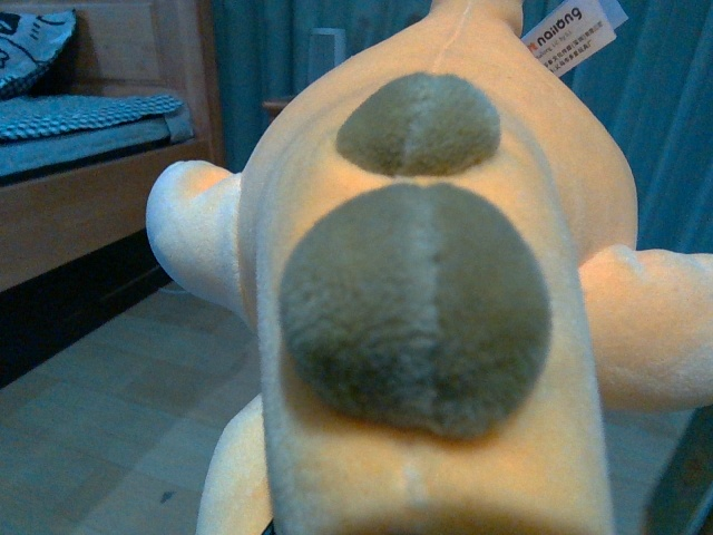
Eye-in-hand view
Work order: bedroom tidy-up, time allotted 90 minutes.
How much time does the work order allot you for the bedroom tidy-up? The work order allots 90 minutes.
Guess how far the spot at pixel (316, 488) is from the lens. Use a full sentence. From the viewpoint of this photo, the spot at pixel (316, 488) is 0.072 m away.
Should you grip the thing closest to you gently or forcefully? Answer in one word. Gently
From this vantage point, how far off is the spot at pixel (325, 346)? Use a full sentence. The camera sees the spot at pixel (325, 346) at a depth of 0.072 m.
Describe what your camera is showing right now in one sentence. A large yellowish plush toy with darker round patches fills most of the view, in a room with a wooden bed on the left and a blue-green curtain behind.
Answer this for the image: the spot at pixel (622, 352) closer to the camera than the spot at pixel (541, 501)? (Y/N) N.
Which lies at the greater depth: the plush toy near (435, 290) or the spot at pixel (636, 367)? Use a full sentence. Comparing how far the plush toy near (435, 290) and the spot at pixel (636, 367) are from the camera, the farther is the spot at pixel (636, 367).
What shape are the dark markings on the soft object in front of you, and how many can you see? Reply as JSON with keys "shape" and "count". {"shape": "rounded", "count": 2}
